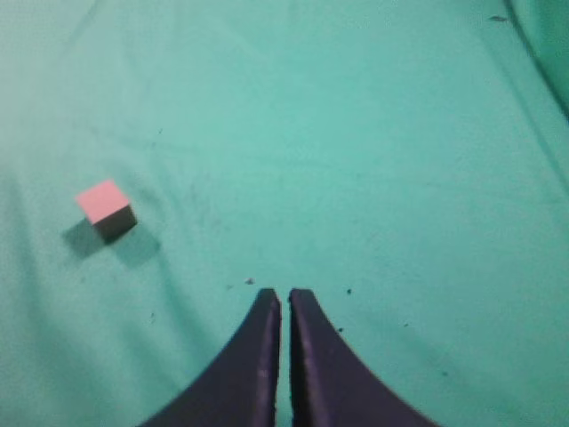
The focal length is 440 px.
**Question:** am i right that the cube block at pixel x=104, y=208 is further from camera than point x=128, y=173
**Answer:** No

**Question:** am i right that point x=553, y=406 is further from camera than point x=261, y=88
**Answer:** No

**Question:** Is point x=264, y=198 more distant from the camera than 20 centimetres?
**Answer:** Yes

